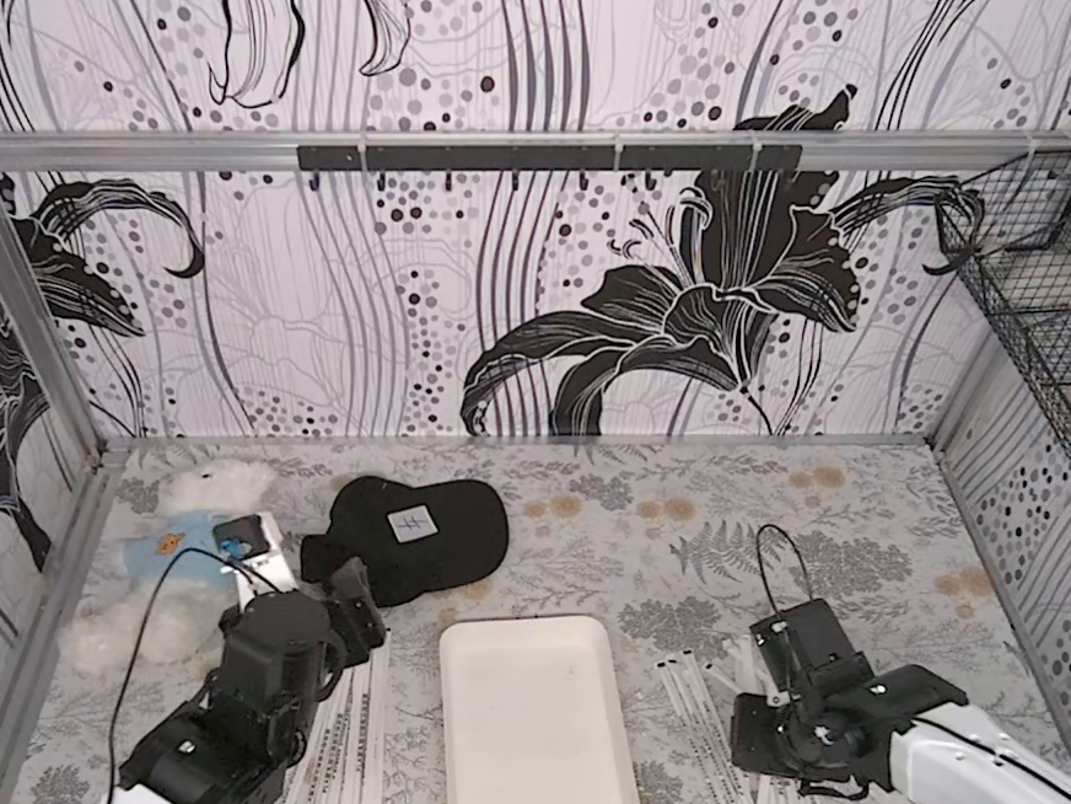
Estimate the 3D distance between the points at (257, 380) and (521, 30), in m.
0.555
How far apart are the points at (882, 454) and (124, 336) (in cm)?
101.6
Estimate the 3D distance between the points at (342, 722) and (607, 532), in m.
0.410
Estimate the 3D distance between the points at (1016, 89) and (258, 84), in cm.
77.2
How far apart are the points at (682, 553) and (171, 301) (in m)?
0.704
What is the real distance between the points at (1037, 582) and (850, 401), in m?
0.325
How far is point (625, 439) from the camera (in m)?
1.264
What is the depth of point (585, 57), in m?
0.889
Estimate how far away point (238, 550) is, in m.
0.659
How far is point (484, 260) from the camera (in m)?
1.073
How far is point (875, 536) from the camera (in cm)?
113.6
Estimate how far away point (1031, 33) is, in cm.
87.4
